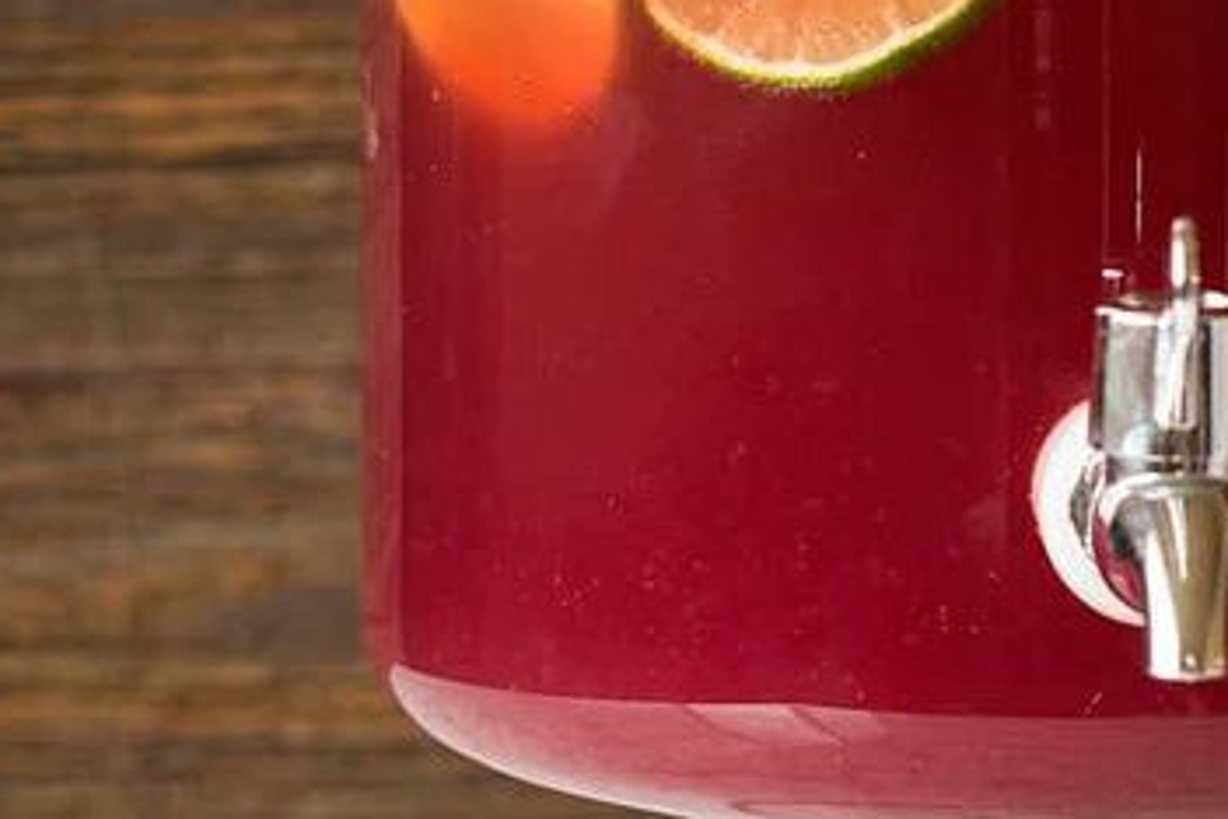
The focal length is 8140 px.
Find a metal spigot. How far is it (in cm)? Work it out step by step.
Position in the image: (1163, 470)
Endpoints: (1156, 677), (1180, 215)
Size in the image = √((1180 - 1156)² + (677 - 215)²) = 463 px
Actual size ≈ 6.1 cm
Distance from the camera = focal length × actual size / size in the image = 8140 × 6.1 / 463 = 107.2 cm
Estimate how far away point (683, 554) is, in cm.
110.1
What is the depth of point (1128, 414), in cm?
107.3
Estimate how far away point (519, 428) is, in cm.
111.9
